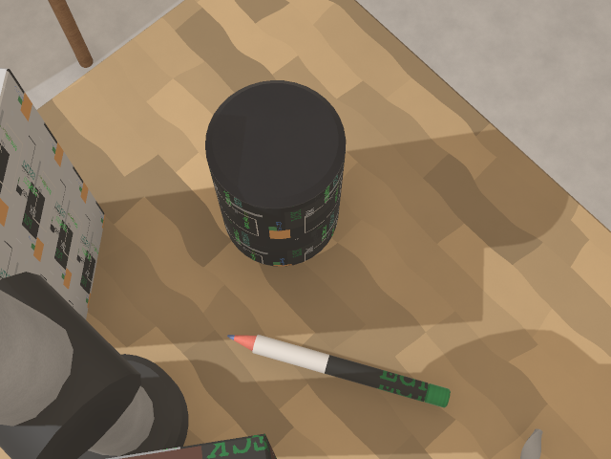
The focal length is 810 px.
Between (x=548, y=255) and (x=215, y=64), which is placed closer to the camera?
(x=548, y=255)

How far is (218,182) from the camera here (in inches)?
16.49

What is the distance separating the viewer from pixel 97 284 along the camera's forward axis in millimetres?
509

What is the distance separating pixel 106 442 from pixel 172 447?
0.064m

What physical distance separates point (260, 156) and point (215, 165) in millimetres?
24

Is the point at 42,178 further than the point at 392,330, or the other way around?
the point at 392,330

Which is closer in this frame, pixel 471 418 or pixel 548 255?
pixel 471 418

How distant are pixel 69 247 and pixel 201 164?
0.116 metres

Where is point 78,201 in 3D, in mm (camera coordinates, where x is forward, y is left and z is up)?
(466, 131, 16)

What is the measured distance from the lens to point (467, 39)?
166.0 centimetres

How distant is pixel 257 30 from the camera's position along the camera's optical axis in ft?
1.876

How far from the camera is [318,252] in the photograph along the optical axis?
1.680 ft

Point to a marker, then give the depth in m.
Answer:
[345,369], 0.480 m

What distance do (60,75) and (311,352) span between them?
1.308 m

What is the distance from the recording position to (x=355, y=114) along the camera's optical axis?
1.803 ft

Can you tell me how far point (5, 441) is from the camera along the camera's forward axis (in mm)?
292

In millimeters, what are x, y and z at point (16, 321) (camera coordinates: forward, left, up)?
(245, 87, -28)

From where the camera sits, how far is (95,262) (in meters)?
0.512
